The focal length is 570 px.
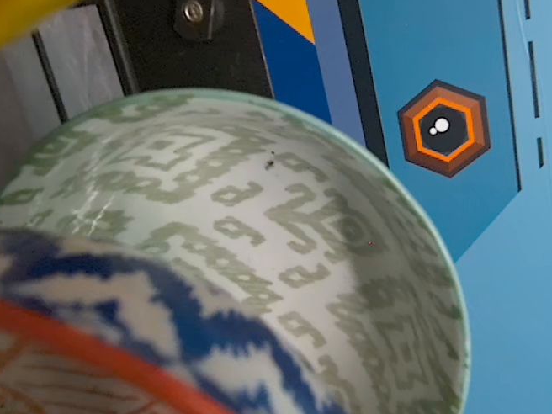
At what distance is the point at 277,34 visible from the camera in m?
0.288

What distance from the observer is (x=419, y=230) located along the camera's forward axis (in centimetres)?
12.0

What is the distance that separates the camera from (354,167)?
0.125m

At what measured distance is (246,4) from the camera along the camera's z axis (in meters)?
0.164

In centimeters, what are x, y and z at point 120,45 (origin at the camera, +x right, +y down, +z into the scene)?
(-4.8, -4.7, 17.8)

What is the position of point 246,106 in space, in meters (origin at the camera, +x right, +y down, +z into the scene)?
(-0.006, -0.019, 0.115)

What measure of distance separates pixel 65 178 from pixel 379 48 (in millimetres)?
185

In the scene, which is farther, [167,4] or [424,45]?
[424,45]

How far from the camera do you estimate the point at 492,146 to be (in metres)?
0.279

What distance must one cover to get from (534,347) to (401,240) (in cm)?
22.8

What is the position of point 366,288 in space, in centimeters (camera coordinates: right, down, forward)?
(2.7, 2.2, 16.5)

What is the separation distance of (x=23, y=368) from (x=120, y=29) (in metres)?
0.104

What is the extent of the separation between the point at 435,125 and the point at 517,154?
4.3cm

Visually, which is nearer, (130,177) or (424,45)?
(130,177)

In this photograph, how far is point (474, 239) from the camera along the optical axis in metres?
0.302

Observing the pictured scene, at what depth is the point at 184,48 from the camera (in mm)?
172

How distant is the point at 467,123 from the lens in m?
0.278

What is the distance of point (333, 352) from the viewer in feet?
0.574

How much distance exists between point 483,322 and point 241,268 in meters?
0.196

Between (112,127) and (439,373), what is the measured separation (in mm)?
92
